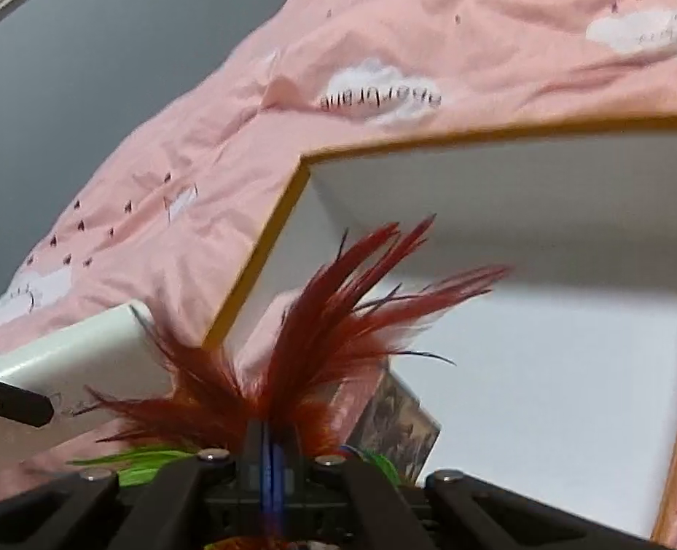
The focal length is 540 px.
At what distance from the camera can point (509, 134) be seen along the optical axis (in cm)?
31.6

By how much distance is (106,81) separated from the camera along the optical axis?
4.981 feet

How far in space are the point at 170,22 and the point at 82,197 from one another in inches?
47.33

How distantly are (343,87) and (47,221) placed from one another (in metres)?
1.178

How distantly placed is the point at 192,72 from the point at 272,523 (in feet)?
6.240

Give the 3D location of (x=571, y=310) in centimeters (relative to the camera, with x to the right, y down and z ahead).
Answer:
(16.0, 2.3, 35.1)

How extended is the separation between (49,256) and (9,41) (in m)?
1.025

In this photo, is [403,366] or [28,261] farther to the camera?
[28,261]

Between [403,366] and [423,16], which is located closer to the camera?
[403,366]

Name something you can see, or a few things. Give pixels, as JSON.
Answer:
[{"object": "feather toy", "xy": [320, 346]}]

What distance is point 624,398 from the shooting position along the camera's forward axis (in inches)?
11.56

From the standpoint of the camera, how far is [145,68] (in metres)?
1.619

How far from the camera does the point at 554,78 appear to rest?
505mm

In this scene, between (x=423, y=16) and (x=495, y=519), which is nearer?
(x=495, y=519)

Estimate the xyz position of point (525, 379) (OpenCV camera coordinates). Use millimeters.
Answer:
(123, 67, 340)

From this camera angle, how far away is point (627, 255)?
0.346m

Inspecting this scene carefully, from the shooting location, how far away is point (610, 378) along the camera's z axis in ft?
1.005

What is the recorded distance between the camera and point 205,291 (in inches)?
16.68
